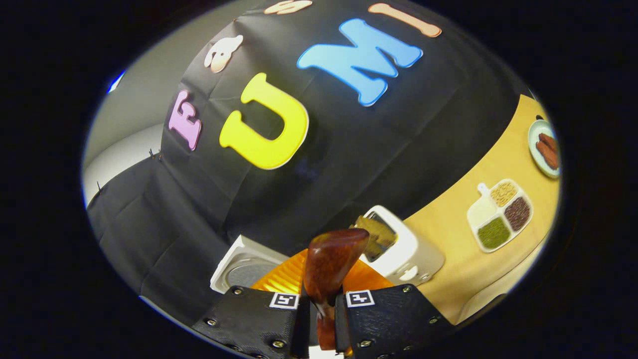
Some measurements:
**Distance of the toaster @ [403, 249] from the lens? Answer in centimeters. No need to be exact. Leave out the unit.**
22

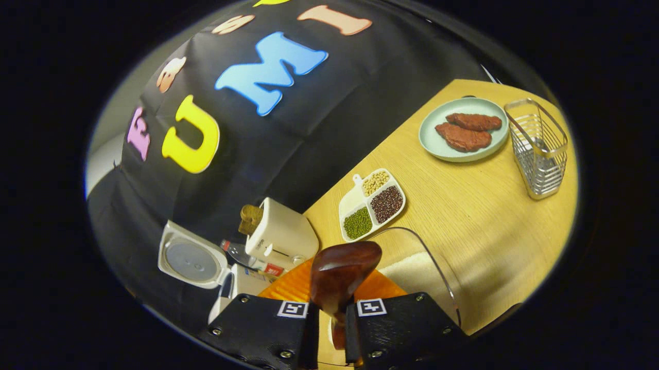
**Distance of the toaster @ [280, 236] from the lens? Answer in centimeters. No need to be exact. Leave out the unit.**
33

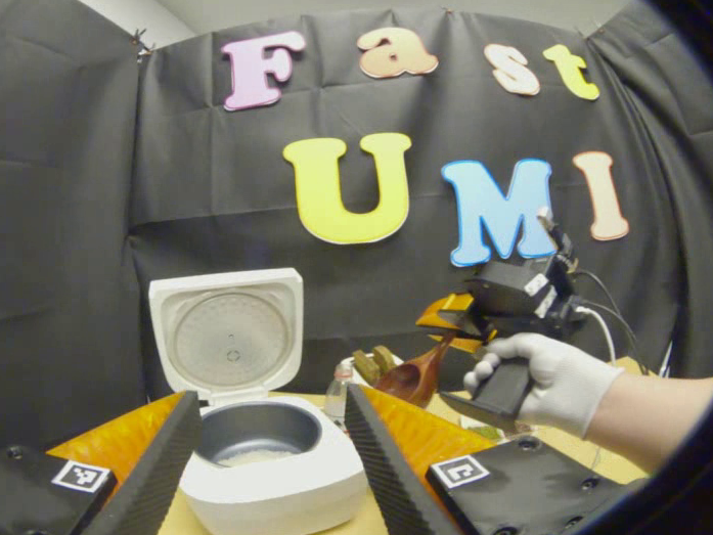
**Distance of the open rice cooker @ [268, 467] from the lens? Answer in centimeters. No need to be exact. Leave out the unit.**
34

